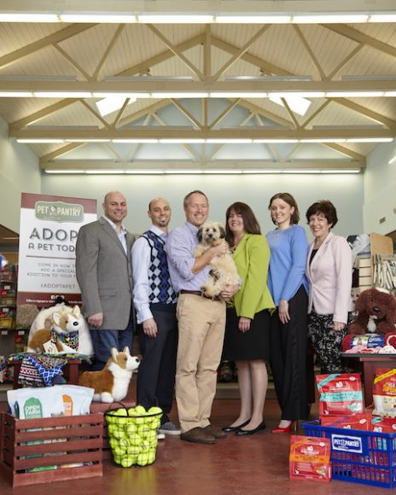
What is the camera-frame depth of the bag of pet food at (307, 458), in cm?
277.9
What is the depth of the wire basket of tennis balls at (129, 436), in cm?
295.5
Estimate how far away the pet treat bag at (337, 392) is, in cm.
314.5
